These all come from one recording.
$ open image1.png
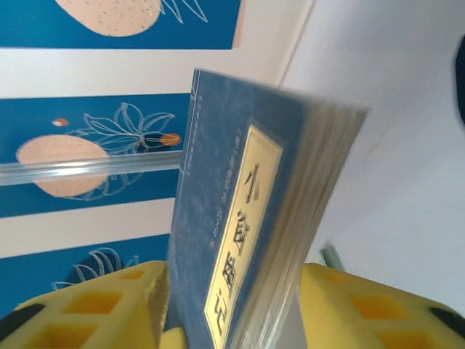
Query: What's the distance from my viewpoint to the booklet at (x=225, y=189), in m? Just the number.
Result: 0.121
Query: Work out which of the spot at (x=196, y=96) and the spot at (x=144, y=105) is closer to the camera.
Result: spot at (x=196, y=96)
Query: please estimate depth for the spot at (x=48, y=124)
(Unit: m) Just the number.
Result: 0.682
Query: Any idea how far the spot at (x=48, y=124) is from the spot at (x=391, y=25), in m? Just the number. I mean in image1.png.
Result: 0.723
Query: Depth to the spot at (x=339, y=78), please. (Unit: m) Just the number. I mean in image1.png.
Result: 0.468
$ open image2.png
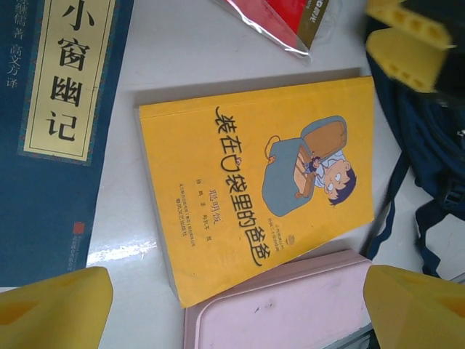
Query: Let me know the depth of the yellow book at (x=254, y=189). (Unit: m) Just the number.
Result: 0.221
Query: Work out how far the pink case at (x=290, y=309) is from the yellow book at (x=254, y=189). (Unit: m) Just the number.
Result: 0.117
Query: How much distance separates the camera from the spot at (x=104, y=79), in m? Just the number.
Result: 0.155
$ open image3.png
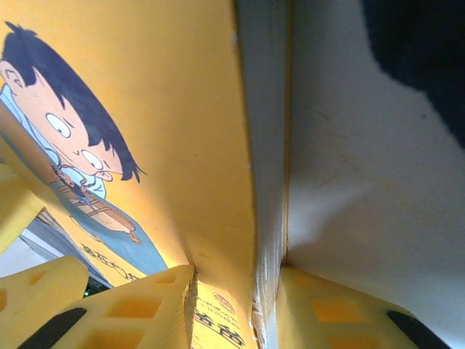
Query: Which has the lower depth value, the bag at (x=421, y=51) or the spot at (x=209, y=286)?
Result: bag at (x=421, y=51)
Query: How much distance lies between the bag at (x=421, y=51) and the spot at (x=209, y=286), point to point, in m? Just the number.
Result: 0.084
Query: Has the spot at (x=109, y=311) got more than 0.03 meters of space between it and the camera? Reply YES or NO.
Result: YES
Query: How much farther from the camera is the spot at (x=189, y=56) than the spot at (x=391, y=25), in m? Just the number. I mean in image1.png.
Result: 0.244
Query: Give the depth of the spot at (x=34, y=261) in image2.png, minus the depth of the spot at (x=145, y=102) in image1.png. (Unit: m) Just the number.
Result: -0.527
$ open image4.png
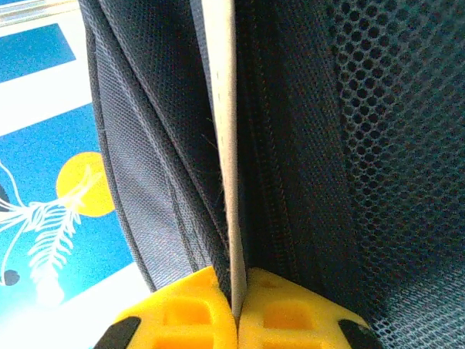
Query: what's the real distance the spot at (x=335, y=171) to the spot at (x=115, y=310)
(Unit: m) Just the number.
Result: 0.810
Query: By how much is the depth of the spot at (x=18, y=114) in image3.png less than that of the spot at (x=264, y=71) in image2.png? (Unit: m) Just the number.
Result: 0.127
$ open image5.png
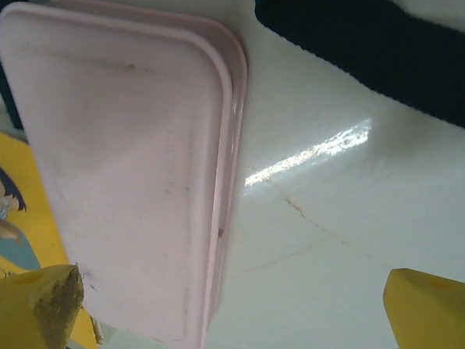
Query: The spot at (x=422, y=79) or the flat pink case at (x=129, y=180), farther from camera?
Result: flat pink case at (x=129, y=180)
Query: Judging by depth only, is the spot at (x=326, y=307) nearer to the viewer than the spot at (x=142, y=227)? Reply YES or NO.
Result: NO
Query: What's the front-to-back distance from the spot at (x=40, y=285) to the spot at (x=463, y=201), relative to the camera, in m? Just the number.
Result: 0.044
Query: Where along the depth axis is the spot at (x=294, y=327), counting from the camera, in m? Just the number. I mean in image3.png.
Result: 0.063
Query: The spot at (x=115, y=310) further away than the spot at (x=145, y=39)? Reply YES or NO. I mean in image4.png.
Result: YES
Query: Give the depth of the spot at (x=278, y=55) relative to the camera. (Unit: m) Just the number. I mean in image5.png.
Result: 0.108
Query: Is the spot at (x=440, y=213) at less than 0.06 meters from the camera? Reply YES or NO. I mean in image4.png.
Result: NO
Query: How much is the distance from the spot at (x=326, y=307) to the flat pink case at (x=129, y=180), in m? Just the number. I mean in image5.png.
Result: 0.133
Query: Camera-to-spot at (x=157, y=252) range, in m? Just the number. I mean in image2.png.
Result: 0.209
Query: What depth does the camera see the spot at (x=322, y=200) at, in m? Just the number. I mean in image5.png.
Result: 0.138
